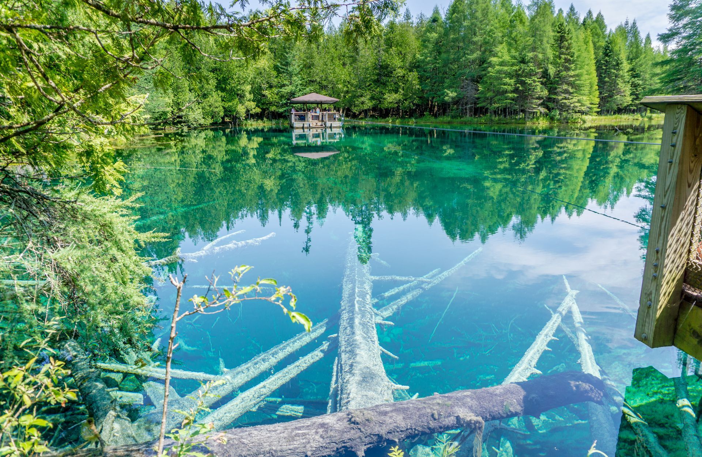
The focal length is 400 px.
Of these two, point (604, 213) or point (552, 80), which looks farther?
point (552, 80)

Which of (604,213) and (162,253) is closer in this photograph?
(162,253)

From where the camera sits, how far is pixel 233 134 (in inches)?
1256

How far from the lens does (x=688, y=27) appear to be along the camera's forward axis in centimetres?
1759

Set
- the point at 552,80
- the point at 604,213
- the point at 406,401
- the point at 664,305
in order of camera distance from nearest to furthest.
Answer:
the point at 664,305, the point at 406,401, the point at 604,213, the point at 552,80

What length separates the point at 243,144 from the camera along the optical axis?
974 inches

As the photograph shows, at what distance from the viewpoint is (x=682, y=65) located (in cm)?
1728

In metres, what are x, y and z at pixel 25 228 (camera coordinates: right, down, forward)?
(-2.57, 0.00, 3.15)

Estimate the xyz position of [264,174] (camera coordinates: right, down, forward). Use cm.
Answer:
(-331, -206, 1522)

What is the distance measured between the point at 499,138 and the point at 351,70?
2503 cm

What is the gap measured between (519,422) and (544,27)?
36.9 metres

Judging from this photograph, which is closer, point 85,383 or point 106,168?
point 85,383

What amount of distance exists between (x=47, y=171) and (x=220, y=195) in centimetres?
854

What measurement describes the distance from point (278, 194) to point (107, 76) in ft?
33.1

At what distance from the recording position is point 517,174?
14195mm

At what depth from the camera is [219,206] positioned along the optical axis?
1083cm

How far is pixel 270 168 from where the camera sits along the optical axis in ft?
53.8

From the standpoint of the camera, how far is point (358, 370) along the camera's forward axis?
386cm

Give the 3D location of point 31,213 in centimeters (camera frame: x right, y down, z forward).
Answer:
(-258, -12, 323)

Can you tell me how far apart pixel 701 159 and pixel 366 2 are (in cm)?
212

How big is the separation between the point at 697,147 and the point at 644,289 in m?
0.68

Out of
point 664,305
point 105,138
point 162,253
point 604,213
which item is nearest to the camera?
point 664,305

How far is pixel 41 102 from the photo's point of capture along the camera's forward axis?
8.41 ft
